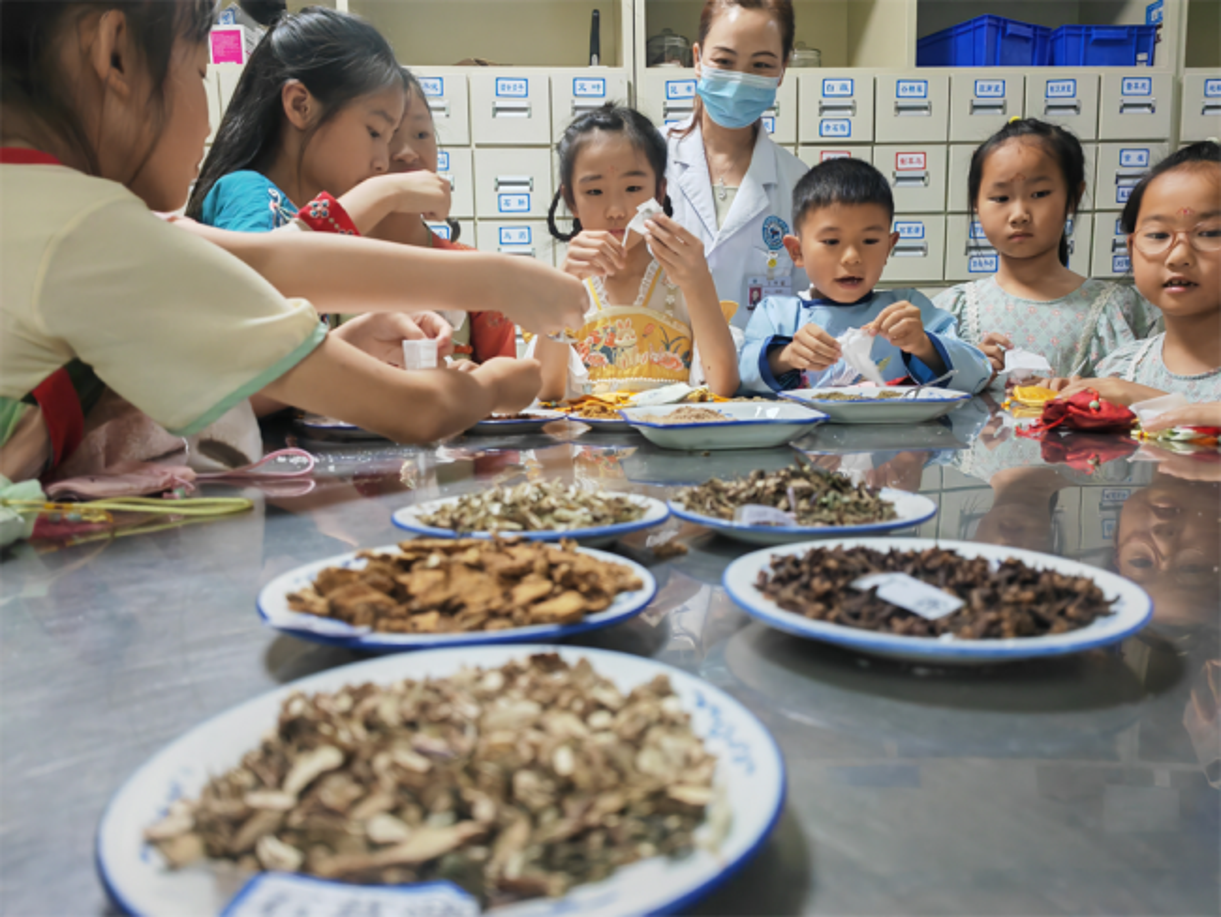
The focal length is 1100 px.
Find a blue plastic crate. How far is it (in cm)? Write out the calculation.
Position in the image: (985, 44)
Edge pixels: (917, 49), (1049, 40)
Span in the image = sqrt((1049 - 917)**2 + (49 - 40)**2) = 132 px
Physical span ~ 31.2 cm
Distance from the camera = focal length * physical span / span in the image = 1100 * 31.2 / 132 = 260.0 cm
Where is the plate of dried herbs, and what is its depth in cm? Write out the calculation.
Position in the image: (938, 598)
Edge pixels: (724, 583), (1152, 613)
Span in the image = sqrt((1152 - 724)**2 + (613 - 583)**2) = 429 px
Physical span ~ 23.1 cm
Distance from the camera = focal length * physical span / span in the image = 1100 * 23.1 / 429 = 59.2 cm
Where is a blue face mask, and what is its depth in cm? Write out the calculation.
Position in the image: (735, 96)
Edge pixels: (695, 91), (774, 102)
Span in the image = sqrt((774 - 695)**2 + (102 - 91)**2) = 80 px
Physical span ~ 13.6 cm
Distance from the camera = focal length * physical span / span in the image = 1100 * 13.6 / 80 = 187.0 cm
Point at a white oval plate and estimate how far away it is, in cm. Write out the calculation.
Position in the image: (928, 647)
Edge pixels: (726, 590), (1150, 617)
Span in the image = sqrt((1150 - 726)**2 + (617 - 590)**2) = 425 px
Physical span ~ 21.9 cm
Distance from the camera = focal length * physical span / span in the image = 1100 * 21.9 / 425 = 56.7 cm
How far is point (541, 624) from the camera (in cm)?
58.3
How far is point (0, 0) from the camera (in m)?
0.772
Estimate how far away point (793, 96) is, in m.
2.529
